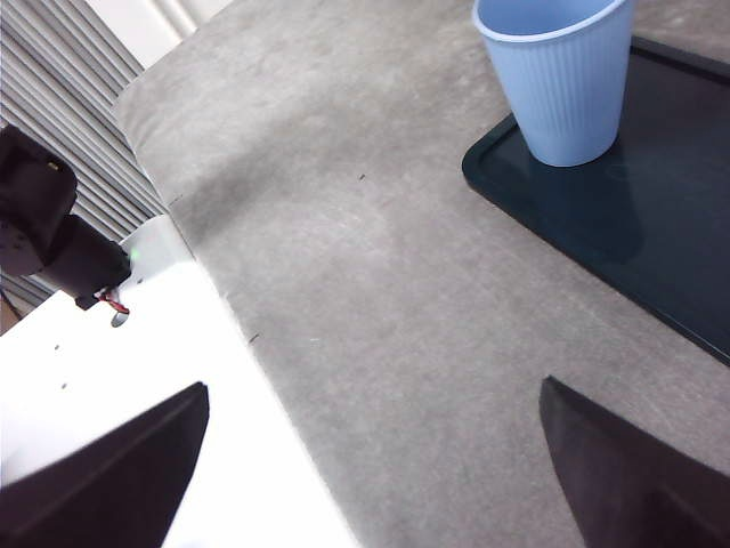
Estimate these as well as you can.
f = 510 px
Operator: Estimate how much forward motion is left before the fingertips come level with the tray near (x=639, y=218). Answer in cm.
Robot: Roughly 18.7 cm.
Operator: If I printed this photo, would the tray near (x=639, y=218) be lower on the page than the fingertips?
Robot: No.
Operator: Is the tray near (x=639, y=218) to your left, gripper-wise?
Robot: no
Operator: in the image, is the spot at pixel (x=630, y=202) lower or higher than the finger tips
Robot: Higher.
